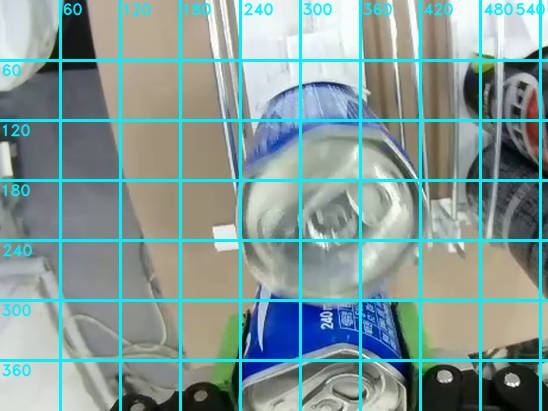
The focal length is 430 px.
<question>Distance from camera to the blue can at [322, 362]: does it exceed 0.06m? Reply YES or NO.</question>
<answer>YES.</answer>
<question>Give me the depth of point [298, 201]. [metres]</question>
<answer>About 0.106m.</answer>
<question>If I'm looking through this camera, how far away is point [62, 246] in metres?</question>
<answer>About 1.334m.</answer>
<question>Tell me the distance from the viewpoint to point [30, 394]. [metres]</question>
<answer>About 1.199m.</answer>
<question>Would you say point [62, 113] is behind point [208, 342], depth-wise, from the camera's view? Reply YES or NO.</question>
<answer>YES.</answer>
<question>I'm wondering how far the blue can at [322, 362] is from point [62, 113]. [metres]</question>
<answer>About 1.272m.</answer>
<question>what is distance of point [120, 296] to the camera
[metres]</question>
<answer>About 1.391m.</answer>
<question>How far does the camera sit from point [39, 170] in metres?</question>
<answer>About 1.232m.</answer>
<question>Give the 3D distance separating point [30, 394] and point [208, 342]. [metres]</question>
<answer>About 1.299m.</answer>
